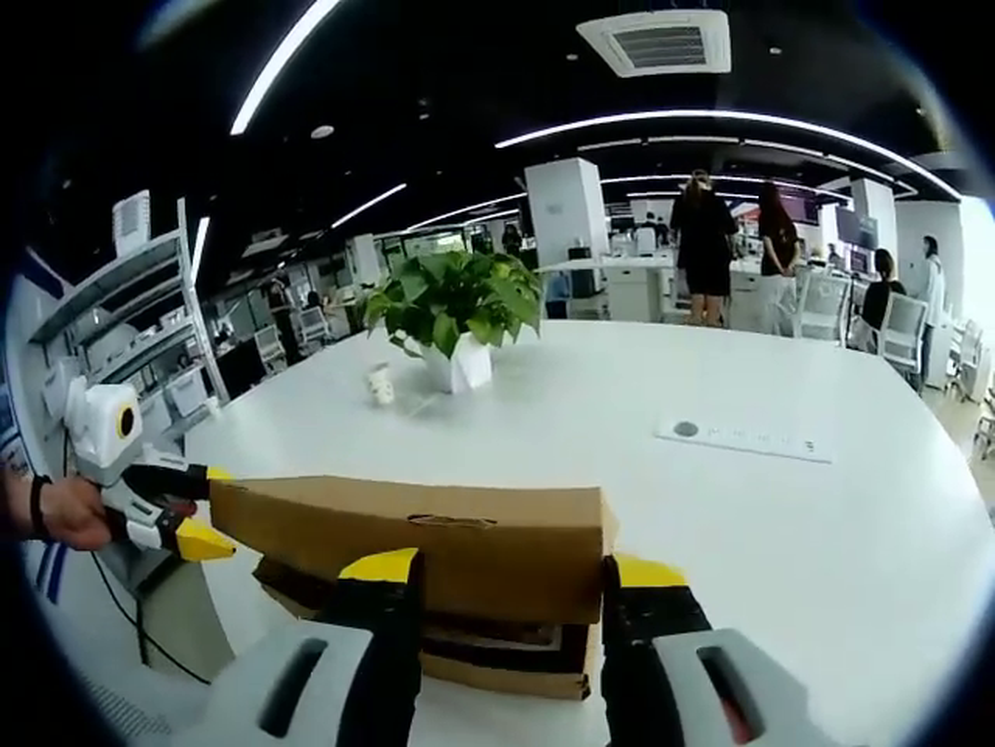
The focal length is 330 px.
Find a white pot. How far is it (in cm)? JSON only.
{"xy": [464, 372], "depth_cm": 67.7}
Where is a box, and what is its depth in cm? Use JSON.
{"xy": [513, 556], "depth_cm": 10.6}
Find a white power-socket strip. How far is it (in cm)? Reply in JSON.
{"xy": [686, 431], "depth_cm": 44.1}
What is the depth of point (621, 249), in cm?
466.9
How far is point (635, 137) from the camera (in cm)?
353.2
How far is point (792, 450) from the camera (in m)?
0.34
